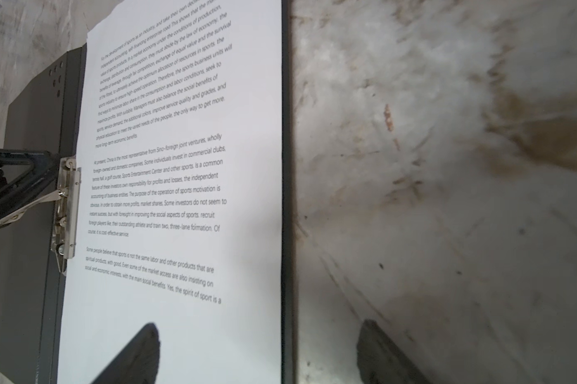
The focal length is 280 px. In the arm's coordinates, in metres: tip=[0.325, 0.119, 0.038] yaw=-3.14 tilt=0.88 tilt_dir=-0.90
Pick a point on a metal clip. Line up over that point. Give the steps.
Metal clip: pixel (68, 183)
Where the gripper would land: (289, 320)
Error right in the image ≈ -0.217 m
Error up in the image ≈ 0.072 m
Image right, in the arm's axes = (cos(yaw), sin(yaw)) = (cos(-3.14), sin(-3.14)) = (-1.000, -0.002)
Image up, in the arm's axes = (-sin(yaw), cos(yaw)) = (0.002, -1.000)
Move = error right · image right + error up · image up = -0.217 · (-1.000, -0.002) + 0.072 · (0.002, -1.000) = (0.217, -0.072) m
Target = tip + move = (0.325, 0.119) + (0.217, -0.072) = (0.542, 0.047) m
Length of the move = √(0.217² + (-0.072)²) = 0.229 m
Lined up to begin with (within 0.02 m)? 0.229 ≥ 0.02, so no
